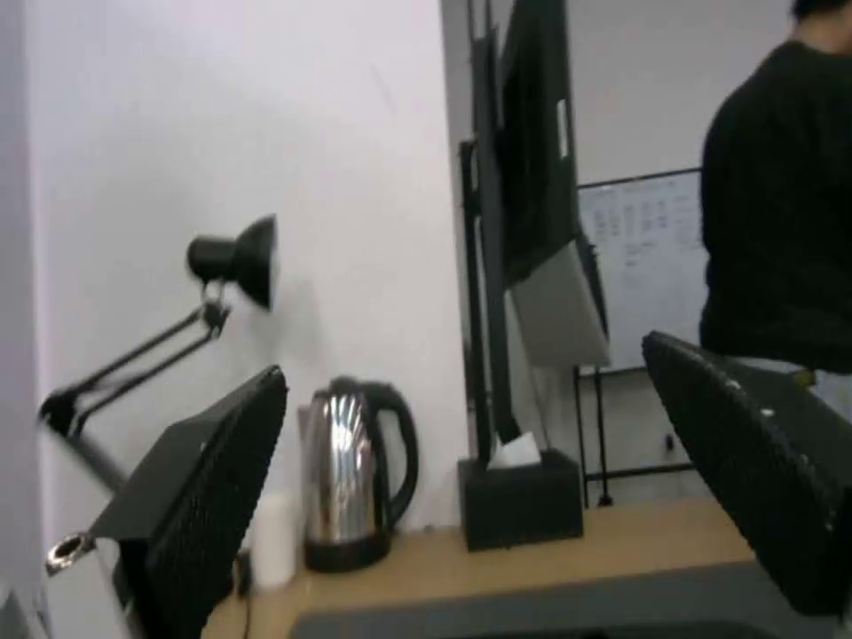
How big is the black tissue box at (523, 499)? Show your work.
Real size ≈ 20.9 cm
Edges: (461, 506), (582, 493)
Apparent size = √((582 − 461)² + (506 − 493)²) = 122 px
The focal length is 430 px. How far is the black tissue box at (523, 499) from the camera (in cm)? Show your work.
Distance from the camera = focal length × real size ÷ apparent size = 430 × 20.9 ÷ 122 = 73.7 cm
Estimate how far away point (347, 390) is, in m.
0.742
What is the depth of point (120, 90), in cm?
86.1
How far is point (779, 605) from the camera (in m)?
0.493
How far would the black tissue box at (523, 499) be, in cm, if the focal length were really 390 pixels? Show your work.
Distance from the camera = focal length × real size ÷ apparent size = 390 × 20.9 ÷ 122 = 66.8 cm
